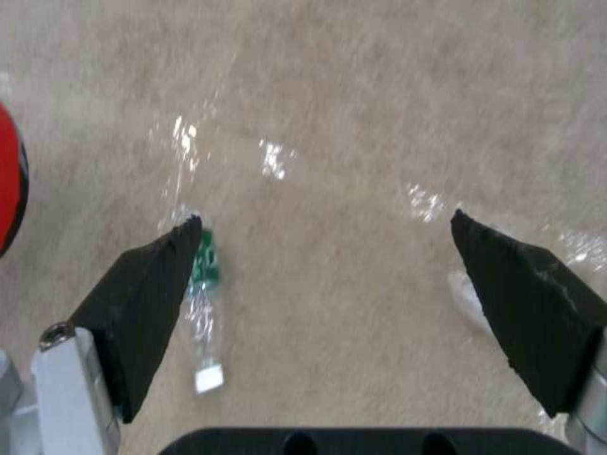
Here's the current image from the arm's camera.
[request] Tell me how much more distant point (x=332, y=151) is than point (x=445, y=347).
[reply] That's about 8.9cm.
[request] How much distance lies between point (x=478, y=192) and point (x=291, y=72), point to point?
[reply] Somewhere around 32.8cm.
[request] Of point (x=367, y=229) and point (x=138, y=107), which sits deeper in the scene?
[reply] Point (x=138, y=107) is deeper.
[request] Depth to point (x=291, y=72), please.
[reply] Somewhere near 52.3cm.
[request] i need the depth for point (x=478, y=192)
[reply] I'd estimate 44.8cm.
